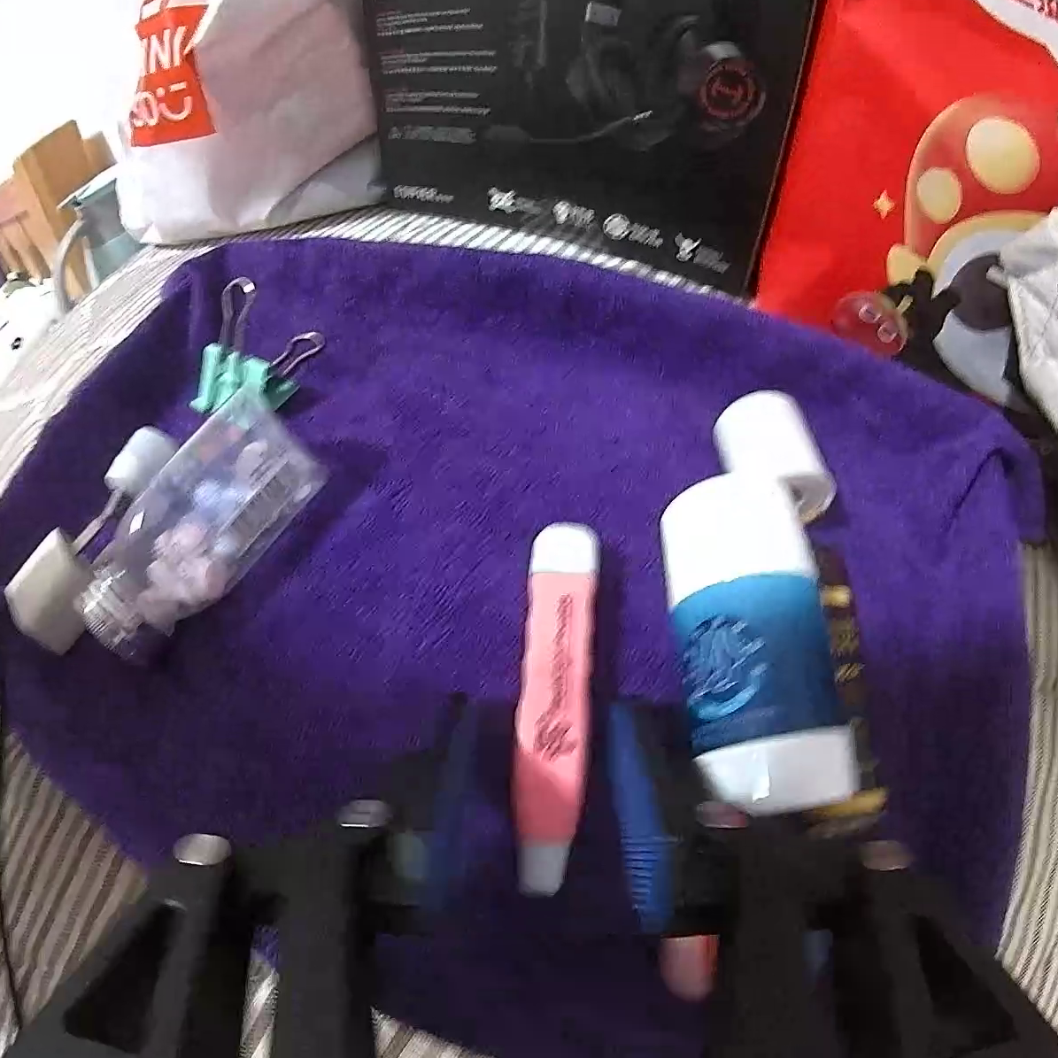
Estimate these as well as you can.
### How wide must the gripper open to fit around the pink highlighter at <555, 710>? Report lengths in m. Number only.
0.016

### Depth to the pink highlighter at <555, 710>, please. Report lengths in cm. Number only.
11.8

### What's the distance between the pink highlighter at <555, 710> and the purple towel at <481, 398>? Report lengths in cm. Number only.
10.9

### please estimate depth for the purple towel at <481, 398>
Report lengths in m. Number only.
0.177

